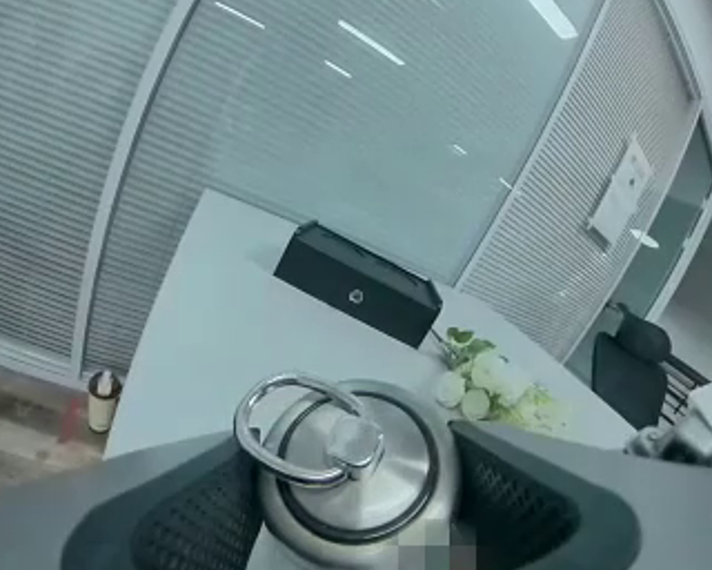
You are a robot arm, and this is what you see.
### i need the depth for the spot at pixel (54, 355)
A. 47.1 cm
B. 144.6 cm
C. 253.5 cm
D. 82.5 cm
D. 82.5 cm

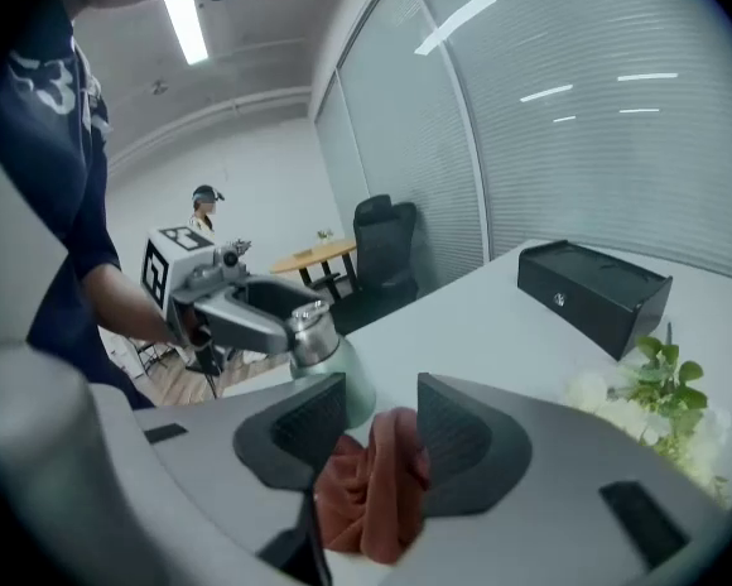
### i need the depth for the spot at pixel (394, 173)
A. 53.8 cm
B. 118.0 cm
B. 118.0 cm

